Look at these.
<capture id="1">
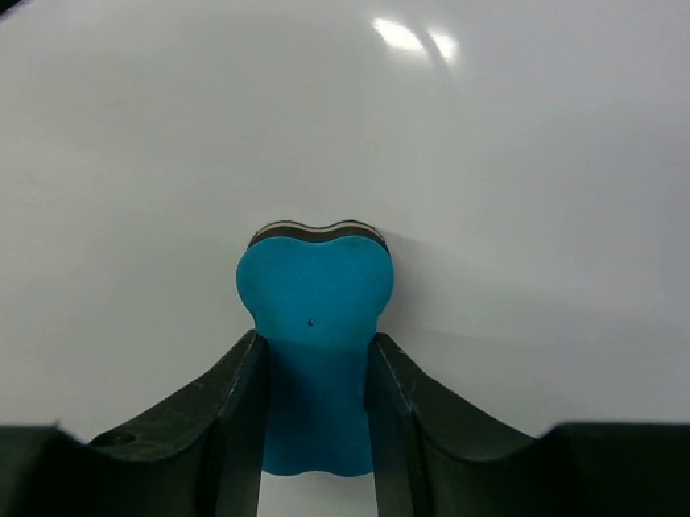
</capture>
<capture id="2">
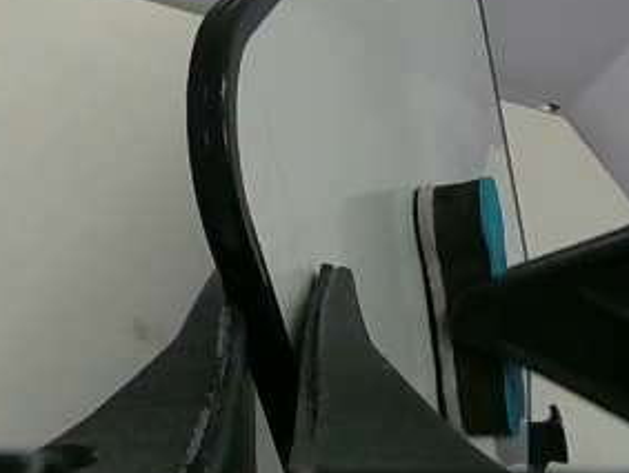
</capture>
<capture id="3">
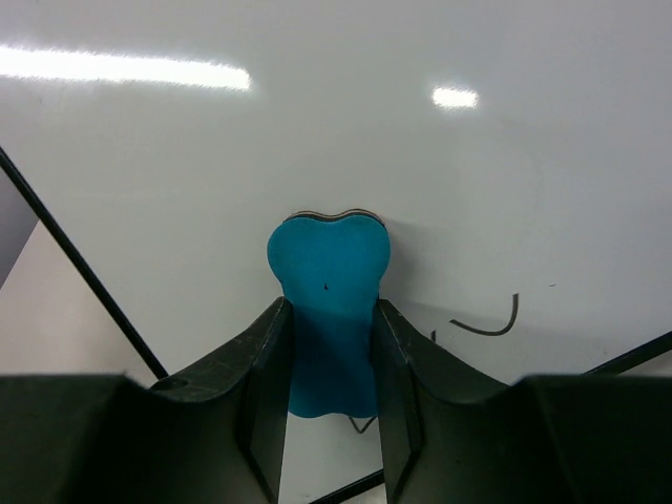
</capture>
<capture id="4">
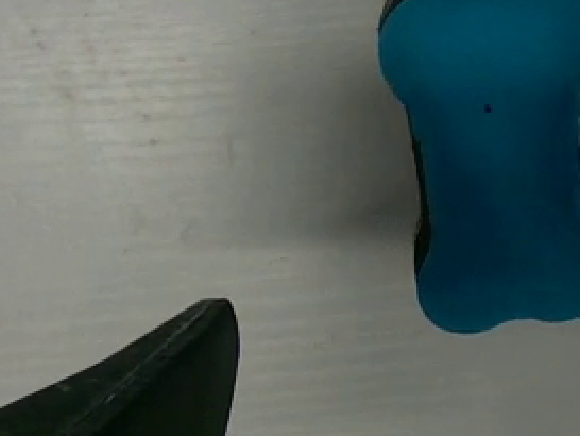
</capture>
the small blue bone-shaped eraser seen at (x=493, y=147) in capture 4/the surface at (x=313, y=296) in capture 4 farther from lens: surface at (x=313, y=296) in capture 4
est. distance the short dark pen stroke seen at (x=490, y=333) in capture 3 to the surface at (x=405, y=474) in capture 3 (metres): 0.08
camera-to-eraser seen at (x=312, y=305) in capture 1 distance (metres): 0.13
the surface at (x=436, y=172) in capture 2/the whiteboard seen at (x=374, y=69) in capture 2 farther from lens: surface at (x=436, y=172) in capture 2
